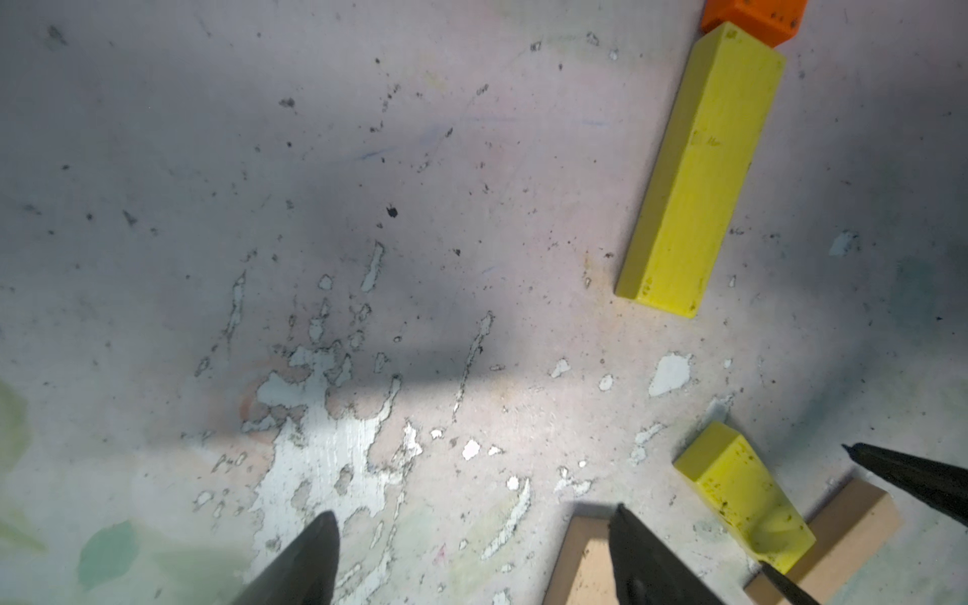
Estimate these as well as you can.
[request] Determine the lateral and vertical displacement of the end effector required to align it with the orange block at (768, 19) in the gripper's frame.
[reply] Right: 9.7 cm / up: 12.1 cm
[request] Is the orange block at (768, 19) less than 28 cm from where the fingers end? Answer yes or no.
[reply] Yes
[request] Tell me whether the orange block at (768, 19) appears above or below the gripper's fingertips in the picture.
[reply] Above
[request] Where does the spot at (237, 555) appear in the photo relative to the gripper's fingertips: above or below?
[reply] Below
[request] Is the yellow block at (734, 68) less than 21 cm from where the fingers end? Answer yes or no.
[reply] Yes
